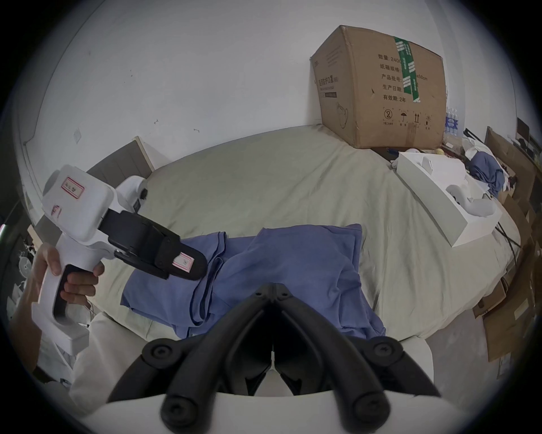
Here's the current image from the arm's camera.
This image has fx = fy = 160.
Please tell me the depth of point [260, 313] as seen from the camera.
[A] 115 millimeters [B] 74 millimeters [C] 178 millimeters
B

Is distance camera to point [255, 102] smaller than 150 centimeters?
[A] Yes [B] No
A

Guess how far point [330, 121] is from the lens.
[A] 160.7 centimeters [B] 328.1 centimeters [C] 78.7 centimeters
C

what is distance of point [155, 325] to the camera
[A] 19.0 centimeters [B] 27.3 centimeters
A

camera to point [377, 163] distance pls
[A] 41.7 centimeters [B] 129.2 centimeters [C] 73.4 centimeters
A

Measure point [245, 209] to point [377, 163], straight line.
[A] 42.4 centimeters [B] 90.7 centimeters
A

